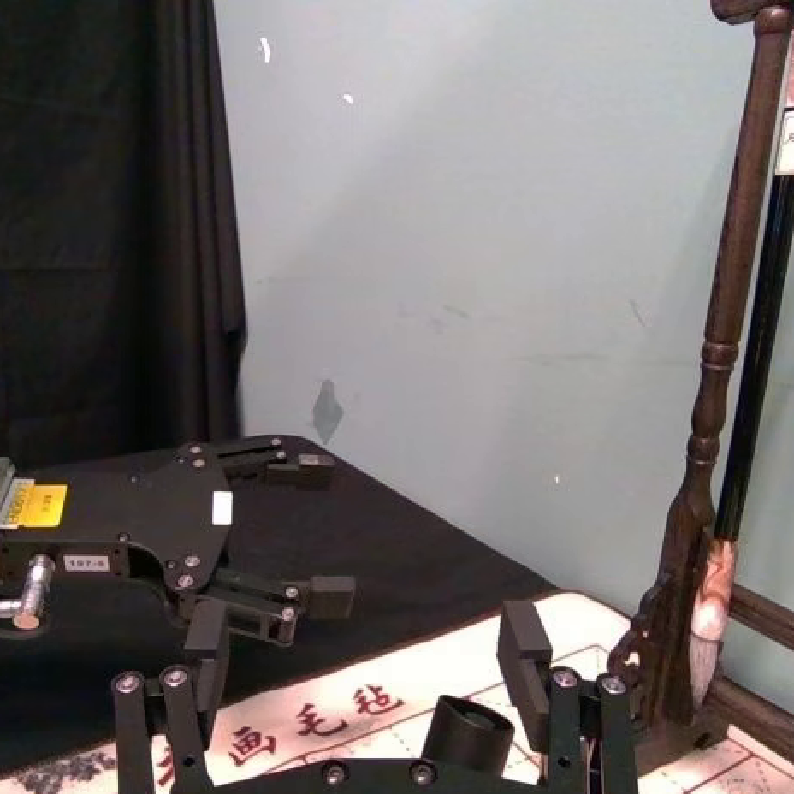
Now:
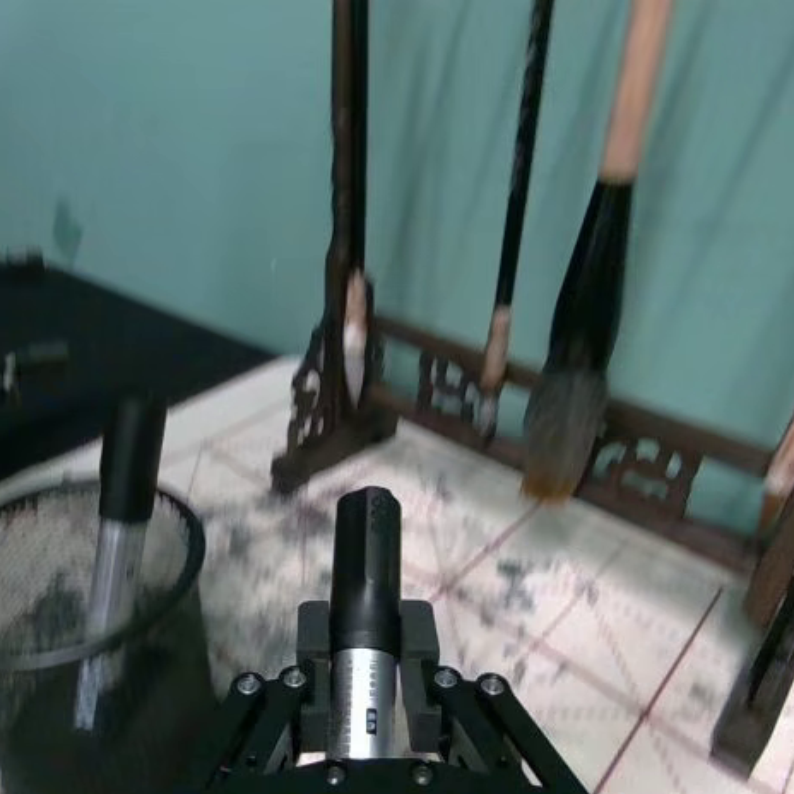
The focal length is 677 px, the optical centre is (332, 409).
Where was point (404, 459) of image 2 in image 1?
[748, 785]
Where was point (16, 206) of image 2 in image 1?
[282, 382]
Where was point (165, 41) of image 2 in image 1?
[463, 246]
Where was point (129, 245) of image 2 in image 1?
[389, 435]
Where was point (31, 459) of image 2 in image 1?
[272, 675]
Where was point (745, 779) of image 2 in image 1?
out of view
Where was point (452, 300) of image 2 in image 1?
out of view
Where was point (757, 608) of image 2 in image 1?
out of view
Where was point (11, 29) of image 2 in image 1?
[311, 230]
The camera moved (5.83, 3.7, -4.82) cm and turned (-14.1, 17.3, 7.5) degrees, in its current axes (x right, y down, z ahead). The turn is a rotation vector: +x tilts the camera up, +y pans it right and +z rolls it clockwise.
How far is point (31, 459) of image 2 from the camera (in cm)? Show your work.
Match in image 1: (272, 675)
Lens distortion: small
Corrected for the turn = (272, 675) rotated by (14.1, -17.3, -7.5) degrees = (90, 526)
Parallax in y = 526 - 459 = 67 px
Pixels from centre = 526 - 409 = 117 px
Depth = (focal length * move down - pixels from centre * move ahead) / parallax = (677 * 3.7 - 117 * (-4.82)) / 67 = (2504.9 - (-563.94)) / 67 = 3068.84 / 67 = 45.8 cm
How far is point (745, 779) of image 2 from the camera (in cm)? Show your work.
Match in image 1: out of view, so can't triangulate
Estimated depth ~ 25.3 cm
